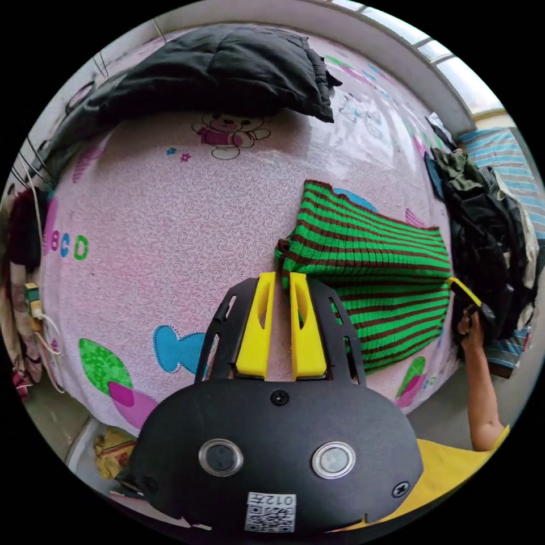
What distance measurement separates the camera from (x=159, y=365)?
0.20m

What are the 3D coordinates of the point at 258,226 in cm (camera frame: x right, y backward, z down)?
(-2.2, -21.8, -7.0)

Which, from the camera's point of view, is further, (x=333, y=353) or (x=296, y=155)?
(x=296, y=155)

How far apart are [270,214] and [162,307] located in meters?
0.21

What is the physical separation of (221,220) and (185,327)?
162mm

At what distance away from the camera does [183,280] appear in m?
0.20

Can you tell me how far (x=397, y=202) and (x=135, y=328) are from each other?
1.871 ft

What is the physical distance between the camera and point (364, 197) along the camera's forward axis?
0.26m

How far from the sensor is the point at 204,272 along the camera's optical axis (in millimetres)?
206

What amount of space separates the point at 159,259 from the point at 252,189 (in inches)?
6.55

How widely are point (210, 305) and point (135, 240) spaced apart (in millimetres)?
152

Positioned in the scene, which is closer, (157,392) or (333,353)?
(333,353)

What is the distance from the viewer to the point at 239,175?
0.676 ft

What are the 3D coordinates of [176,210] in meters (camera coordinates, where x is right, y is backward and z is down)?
(-0.139, -0.191, -0.094)

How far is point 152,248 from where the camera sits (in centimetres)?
18.7

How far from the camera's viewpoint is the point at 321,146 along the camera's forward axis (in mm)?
235

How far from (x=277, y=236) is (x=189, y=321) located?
0.18 metres

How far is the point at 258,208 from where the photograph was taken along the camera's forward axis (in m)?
0.22

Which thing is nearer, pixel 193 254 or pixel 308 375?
pixel 308 375

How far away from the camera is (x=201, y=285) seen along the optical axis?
206 millimetres

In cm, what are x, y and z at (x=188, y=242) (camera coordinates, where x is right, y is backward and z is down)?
(-11.9, -19.8, -4.7)
